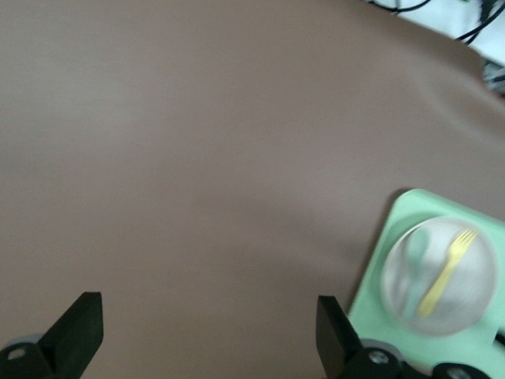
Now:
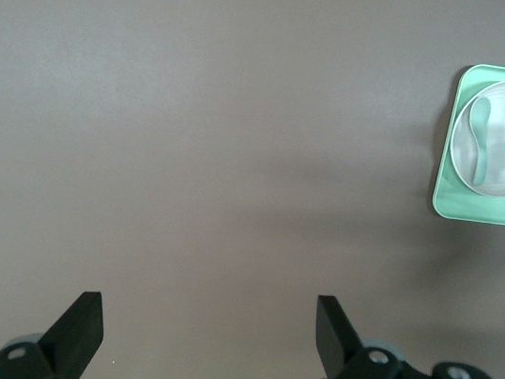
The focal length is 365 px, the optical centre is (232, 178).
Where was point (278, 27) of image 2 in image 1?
[219, 101]
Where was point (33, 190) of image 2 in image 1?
out of view
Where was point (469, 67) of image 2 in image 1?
[408, 189]
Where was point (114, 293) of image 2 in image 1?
out of view
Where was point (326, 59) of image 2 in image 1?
[263, 146]
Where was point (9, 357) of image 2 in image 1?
on the gripper
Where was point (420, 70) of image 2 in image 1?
[358, 180]
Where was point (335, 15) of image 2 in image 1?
[282, 104]
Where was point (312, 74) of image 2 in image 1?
[245, 158]
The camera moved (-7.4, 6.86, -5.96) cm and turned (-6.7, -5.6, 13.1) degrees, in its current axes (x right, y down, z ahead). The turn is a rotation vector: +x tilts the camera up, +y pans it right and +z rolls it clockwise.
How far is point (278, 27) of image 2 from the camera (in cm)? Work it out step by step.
Match in image 1: (219, 101)
Lens distortion: small
With the camera's turn undone = (219, 101) rotated by (6.7, 5.6, -13.1) degrees = (232, 57)
Parallax in x = 232 - 278 = -46 px
Pixels from centre = 232 - 232 = 0 px
Depth = (focal length * move right - pixels from centre * move ahead) / parallax = (365 * (-7.4) - 0 * (-5.96)) / (-46) = (-2701 - 0) / (-46) = -2701 / (-46) = 58.7 cm
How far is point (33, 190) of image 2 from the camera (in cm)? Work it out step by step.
Match in image 1: out of view, so can't triangulate
Depth by eye: about 61.1 cm
